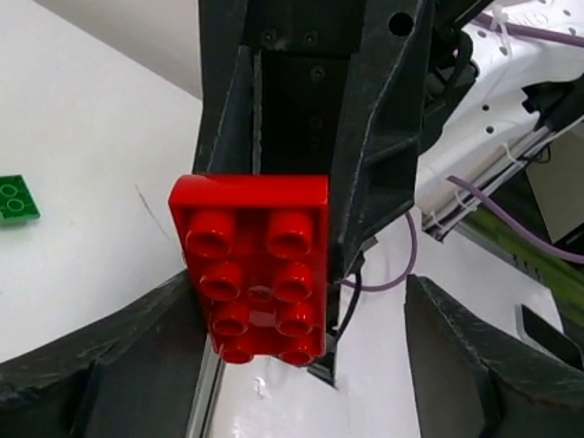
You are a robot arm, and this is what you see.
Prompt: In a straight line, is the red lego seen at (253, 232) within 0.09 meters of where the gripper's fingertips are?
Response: Yes.

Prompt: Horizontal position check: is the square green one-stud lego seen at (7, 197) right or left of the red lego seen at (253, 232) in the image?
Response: Left.

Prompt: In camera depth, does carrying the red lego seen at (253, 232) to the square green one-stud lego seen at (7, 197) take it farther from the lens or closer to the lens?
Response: Farther.

